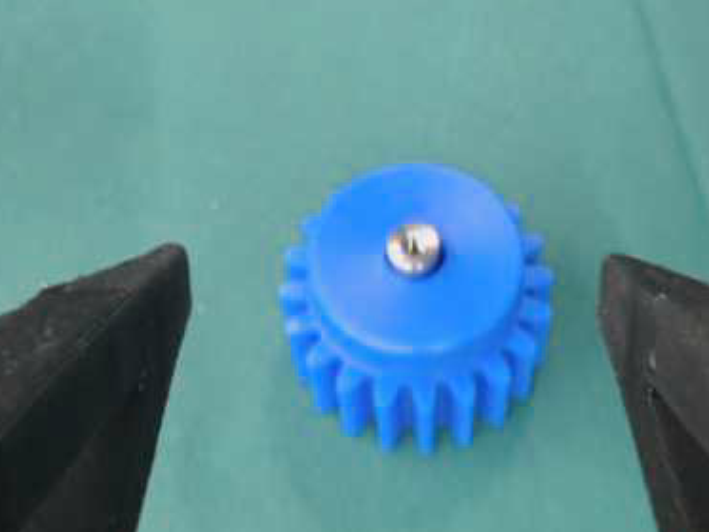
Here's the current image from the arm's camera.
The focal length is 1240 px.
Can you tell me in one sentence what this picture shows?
A blue plastic gear with a metal shaft through its center sits on a green surface between two dark gripper fingers.

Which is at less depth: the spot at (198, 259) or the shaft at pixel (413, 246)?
The shaft at pixel (413, 246).

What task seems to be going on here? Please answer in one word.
Grasping

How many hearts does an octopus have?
Three hearts

